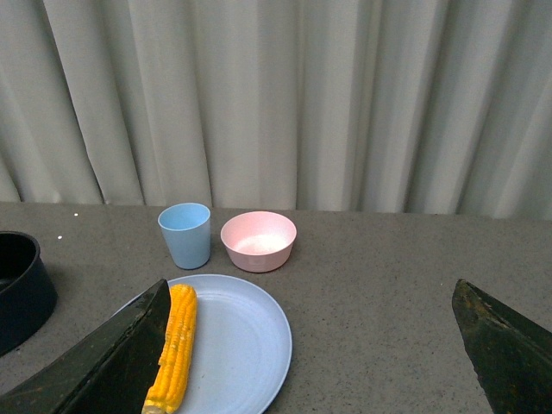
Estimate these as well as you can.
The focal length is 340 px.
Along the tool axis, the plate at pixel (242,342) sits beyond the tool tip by 20 cm.
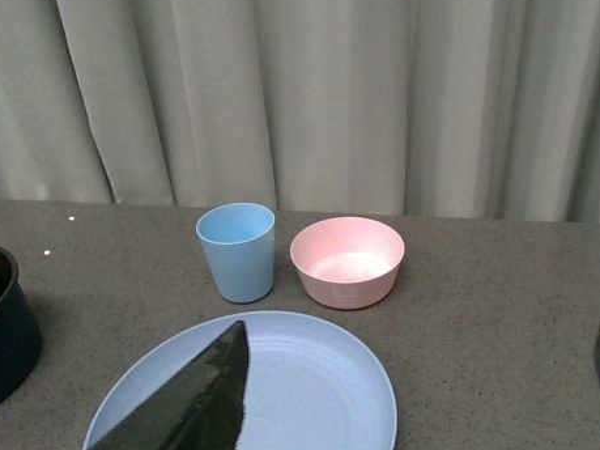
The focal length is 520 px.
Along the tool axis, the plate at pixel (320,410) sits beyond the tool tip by 21 cm.
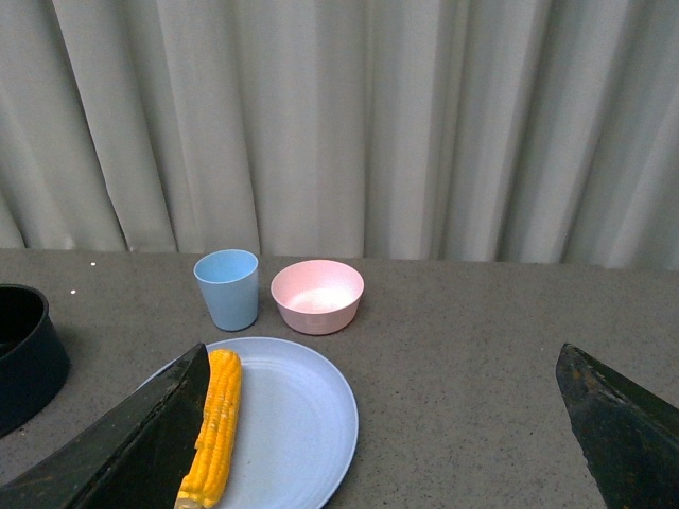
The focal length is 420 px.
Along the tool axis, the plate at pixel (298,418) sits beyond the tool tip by 21 cm.
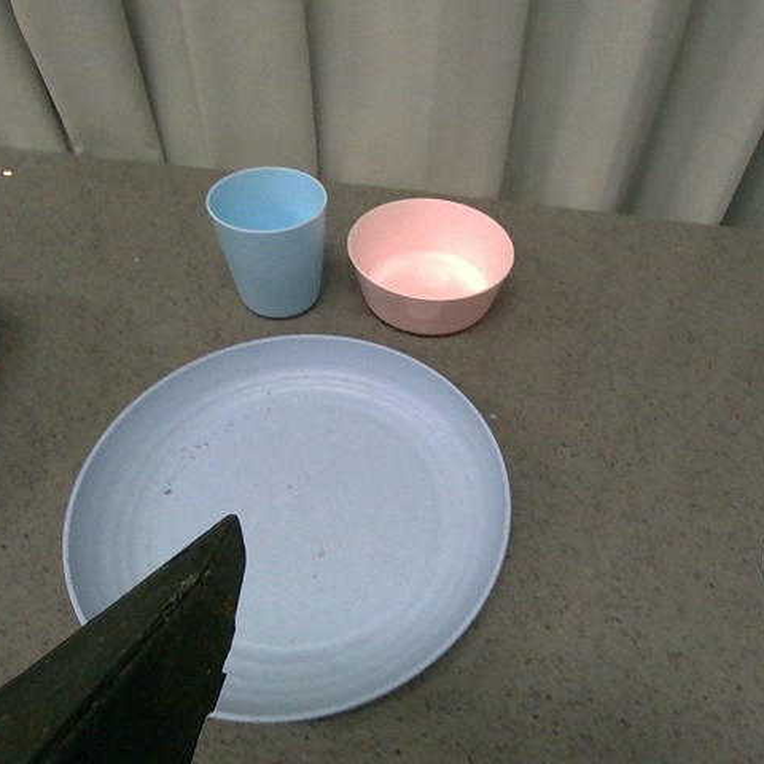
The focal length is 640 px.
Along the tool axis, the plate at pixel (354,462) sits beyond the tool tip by 22 cm.
